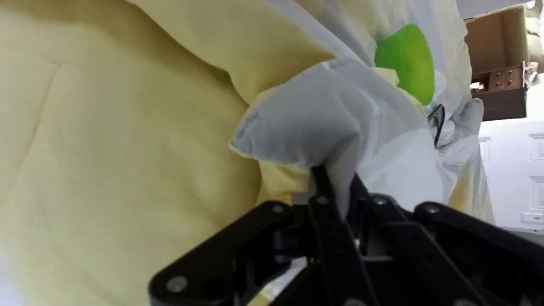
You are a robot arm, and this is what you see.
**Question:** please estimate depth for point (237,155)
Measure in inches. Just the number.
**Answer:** 8.5

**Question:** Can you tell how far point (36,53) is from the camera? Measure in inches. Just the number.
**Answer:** 6.1

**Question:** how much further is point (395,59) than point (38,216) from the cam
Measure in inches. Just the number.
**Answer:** 10.6

